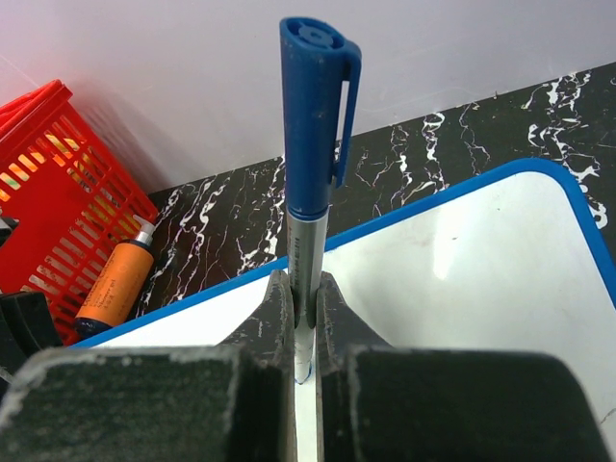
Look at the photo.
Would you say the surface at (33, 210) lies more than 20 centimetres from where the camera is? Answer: Yes
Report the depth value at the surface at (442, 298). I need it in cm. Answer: 17.7 centimetres
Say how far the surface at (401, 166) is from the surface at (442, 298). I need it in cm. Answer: 29.8 centimetres
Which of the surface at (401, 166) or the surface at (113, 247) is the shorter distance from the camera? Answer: The surface at (401, 166)
